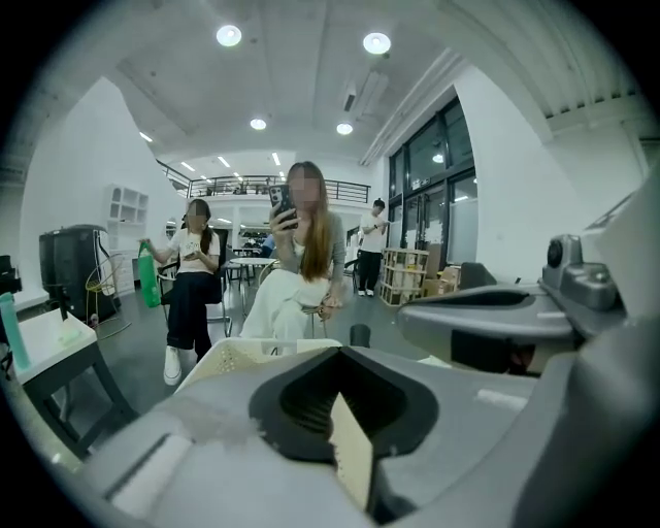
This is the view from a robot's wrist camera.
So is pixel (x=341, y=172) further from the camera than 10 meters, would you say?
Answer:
Nope.
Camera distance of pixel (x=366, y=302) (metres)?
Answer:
2.47 meters.
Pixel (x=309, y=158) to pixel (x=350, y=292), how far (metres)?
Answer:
5.42 meters.
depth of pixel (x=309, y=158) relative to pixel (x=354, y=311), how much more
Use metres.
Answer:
3.15 meters.
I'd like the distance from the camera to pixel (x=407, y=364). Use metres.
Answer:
0.07 meters.
